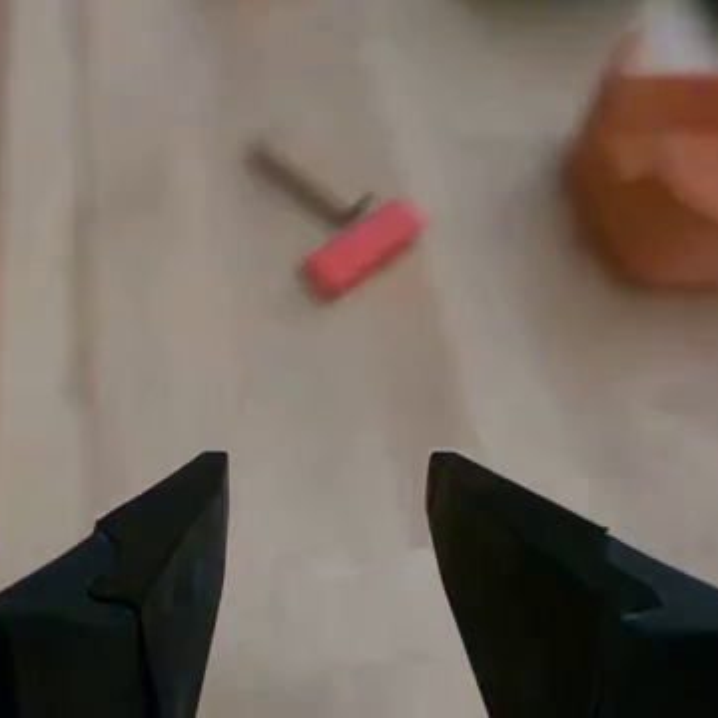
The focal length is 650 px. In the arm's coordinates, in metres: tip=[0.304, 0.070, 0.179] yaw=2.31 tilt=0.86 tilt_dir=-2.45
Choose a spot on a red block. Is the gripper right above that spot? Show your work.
Red block: at (363, 248)
Going straight down, the gripper lands at: (275, 614)
Error right in the picture: about 0.047 m
Error up in the picture: about 0.186 m
Picture right, in the arm's axes = (cos(yaw), sin(yaw)) = (cos(2.31), sin(2.31)) = (-0.674, 0.739)
Picture up, in the arm's axes = (-sin(yaw), cos(yaw)) = (-0.739, -0.674)
Move = error right * picture right + error up * picture up = 0.047 * (-0.674, 0.739) + 0.186 * (-0.739, -0.674) = (-0.169, -0.091) m
Target = tip + move = (0.304, 0.070) + (-0.169, -0.091) = (0.135, -0.021) m
Distance to move = sqrt((-0.169)^2 + (-0.091)^2) = 0.192 m
Lined up (within 0.02 m)? 0.192 >= 0.02, so no
